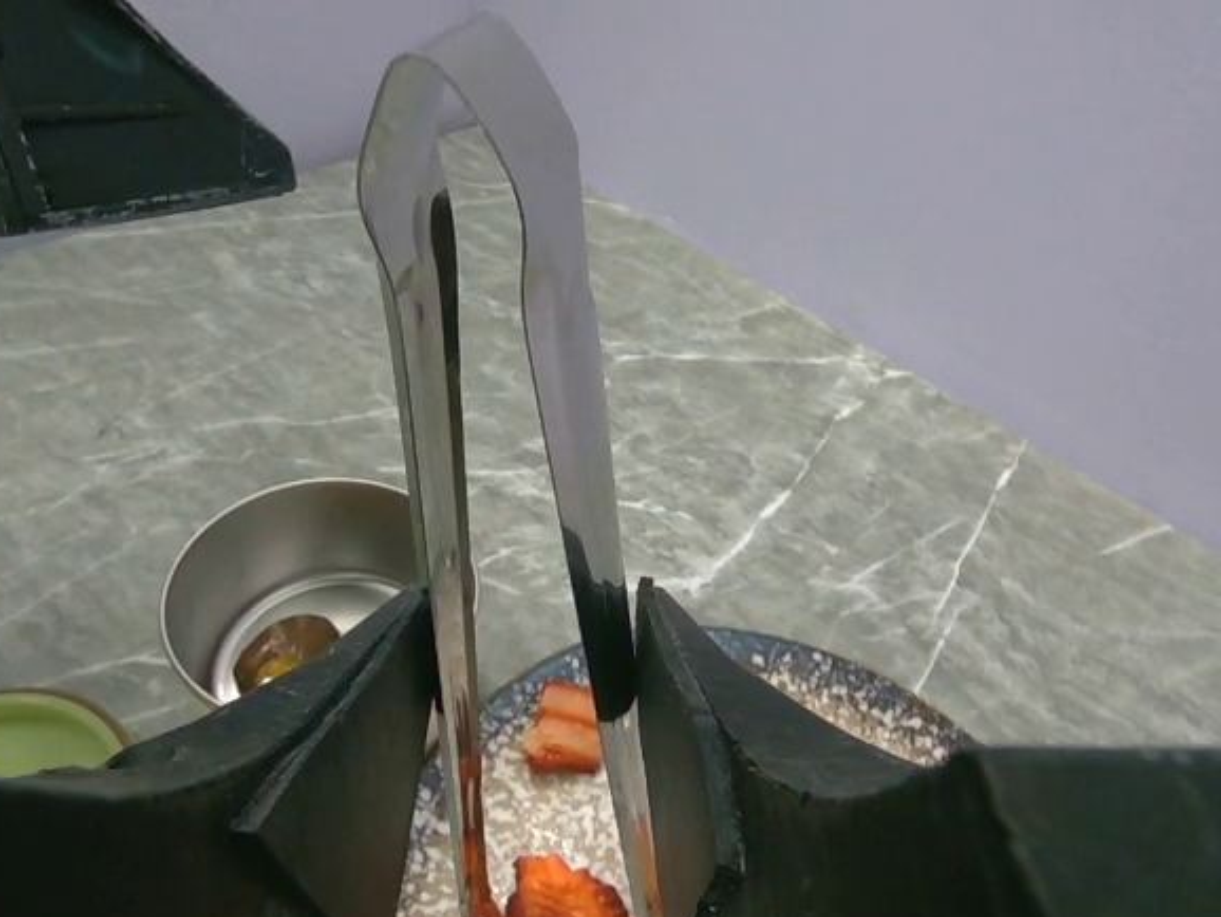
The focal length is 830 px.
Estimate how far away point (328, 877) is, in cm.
8.5
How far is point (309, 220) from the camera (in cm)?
61.0
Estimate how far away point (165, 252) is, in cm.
56.0
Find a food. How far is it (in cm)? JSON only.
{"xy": [560, 738], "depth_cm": 32.4}
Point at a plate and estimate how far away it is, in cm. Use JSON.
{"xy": [533, 812], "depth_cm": 31.5}
